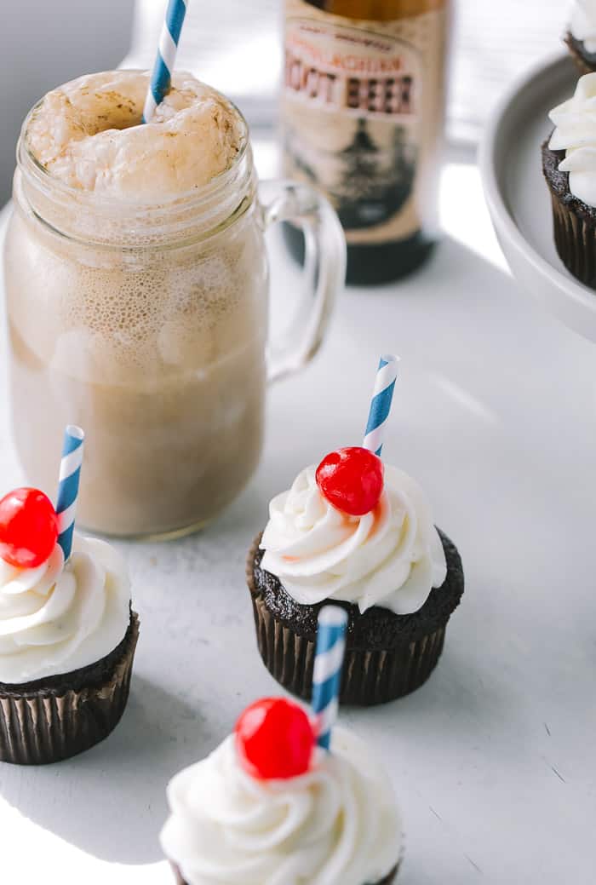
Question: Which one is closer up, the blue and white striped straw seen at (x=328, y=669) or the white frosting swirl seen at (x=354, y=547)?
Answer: Going with the blue and white striped straw.

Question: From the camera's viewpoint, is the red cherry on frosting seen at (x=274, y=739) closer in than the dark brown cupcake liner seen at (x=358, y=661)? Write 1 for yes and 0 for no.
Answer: 1

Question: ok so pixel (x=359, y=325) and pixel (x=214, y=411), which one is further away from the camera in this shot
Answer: Pixel (x=359, y=325) is deeper.

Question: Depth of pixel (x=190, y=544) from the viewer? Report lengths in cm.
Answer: Somewhere near 70.9 cm.

